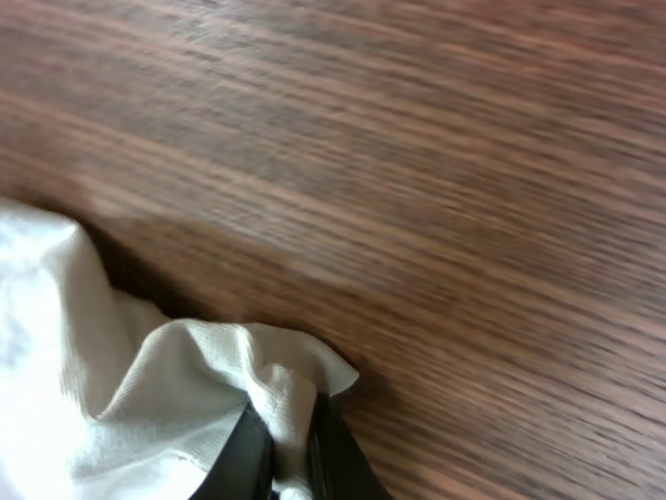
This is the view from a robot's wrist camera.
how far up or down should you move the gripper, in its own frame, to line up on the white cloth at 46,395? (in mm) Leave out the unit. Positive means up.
+3
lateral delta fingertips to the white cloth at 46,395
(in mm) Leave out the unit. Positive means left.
+54
